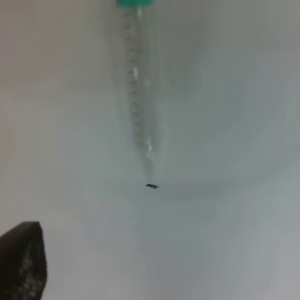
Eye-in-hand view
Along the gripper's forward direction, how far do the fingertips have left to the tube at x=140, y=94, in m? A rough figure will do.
Approx. 0.14 m.
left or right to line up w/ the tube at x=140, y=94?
Left.
